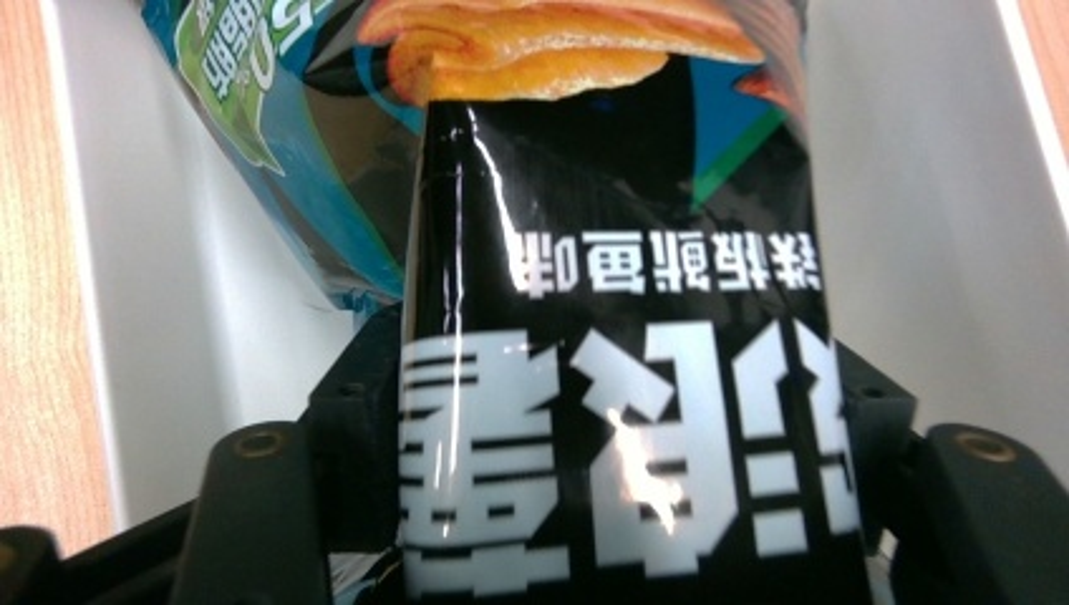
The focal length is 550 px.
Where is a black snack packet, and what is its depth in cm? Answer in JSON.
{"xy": [626, 452], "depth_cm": 5.8}
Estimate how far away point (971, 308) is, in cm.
13.1
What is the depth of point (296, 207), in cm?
9.1
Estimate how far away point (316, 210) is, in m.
0.09
